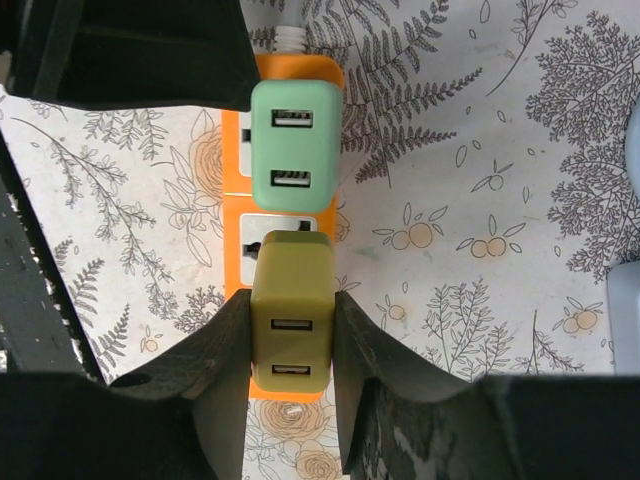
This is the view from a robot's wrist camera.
What is the true 3D distance from pixel (271, 349) to pixel (611, 129)?
Options: 8.2 centimeters | 3.8 centimeters | 17.6 centimeters | 37.9 centimeters
17.6 centimeters
From the camera, how far is pixel (206, 304)?
Options: 23.3 centimeters | 12.2 centimeters
23.3 centimeters
I'm trying to figure out how much farther back pixel (370, 146) is than pixel (357, 329). Any idea?
Options: 2.8 centimeters | 5.3 centimeters | 10.0 centimeters
10.0 centimeters
Between pixel (271, 349) and pixel (611, 129), which is nearer the lens?
Options: pixel (611, 129) | pixel (271, 349)
pixel (271, 349)
How far is pixel (588, 154) from me, looking through this camera?
Options: 8.6 centimeters | 13.1 centimeters | 19.9 centimeters | 30.3 centimeters
19.9 centimeters
